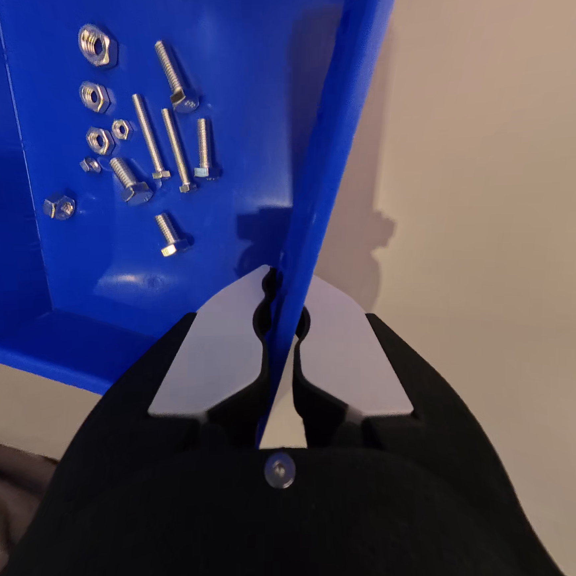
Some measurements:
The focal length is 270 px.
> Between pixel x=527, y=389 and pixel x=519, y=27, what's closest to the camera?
Pixel x=519, y=27.
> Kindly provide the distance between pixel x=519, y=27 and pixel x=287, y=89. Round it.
11 cm.
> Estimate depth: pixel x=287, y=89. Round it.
14 cm.
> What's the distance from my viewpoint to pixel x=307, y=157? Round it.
14 cm.
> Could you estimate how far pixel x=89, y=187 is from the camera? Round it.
18 cm.
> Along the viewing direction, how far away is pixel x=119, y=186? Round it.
17 cm.
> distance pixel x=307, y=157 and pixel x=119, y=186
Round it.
13 cm.
